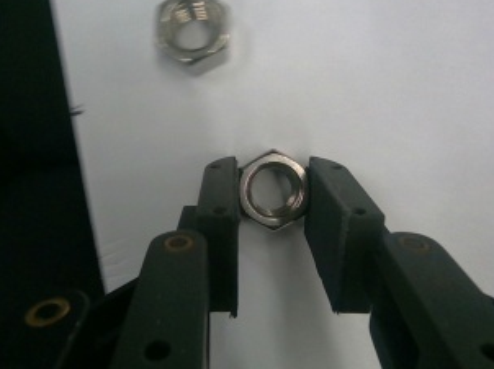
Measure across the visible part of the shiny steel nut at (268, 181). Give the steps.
Real size ≈ 1.8 cm
Edges: (254, 160), (294, 220)
Size in pixels = √((294 - 254)² + (220 - 160)²) = 72 px
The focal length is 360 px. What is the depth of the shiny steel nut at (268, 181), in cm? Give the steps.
Distance from the camera = focal length · real size / size in pixels = 360 · 1.8 / 72 = 9.0 cm
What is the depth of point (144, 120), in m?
0.114
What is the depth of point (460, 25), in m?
0.112
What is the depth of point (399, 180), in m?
0.112
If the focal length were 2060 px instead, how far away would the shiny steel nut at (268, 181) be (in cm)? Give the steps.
Distance from the camera = focal length · real size / size in pixels = 2060 · 1.8 / 72 = 51.5 cm
